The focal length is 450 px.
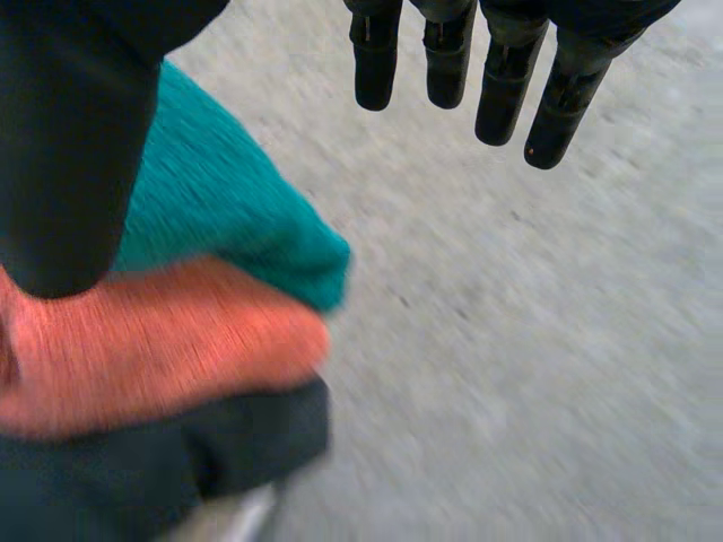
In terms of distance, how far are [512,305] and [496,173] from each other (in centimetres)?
17.1

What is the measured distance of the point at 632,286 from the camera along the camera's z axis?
21.70 inches

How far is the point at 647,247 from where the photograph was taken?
0.549 metres

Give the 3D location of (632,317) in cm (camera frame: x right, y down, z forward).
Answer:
(34.2, 6.3, 55.1)

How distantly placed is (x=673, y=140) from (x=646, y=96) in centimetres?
6.4

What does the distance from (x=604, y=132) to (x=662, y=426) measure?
14.67 inches

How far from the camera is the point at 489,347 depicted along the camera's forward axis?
22.46 inches

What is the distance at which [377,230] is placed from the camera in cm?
58.8

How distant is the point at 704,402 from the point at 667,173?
0.286 metres

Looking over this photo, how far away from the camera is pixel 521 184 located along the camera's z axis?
568 millimetres

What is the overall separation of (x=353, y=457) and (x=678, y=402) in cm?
41.3

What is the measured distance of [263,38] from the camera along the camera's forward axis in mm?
607

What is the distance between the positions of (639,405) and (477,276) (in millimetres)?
256

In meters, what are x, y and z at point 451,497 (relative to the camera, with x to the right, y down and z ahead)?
(0.122, 0.299, 0.575)

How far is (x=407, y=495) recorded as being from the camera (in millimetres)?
582

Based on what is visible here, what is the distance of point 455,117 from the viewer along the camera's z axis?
577mm

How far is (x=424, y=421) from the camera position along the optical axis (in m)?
0.579

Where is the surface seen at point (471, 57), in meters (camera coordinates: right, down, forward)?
(0.149, -0.274, 0.577)
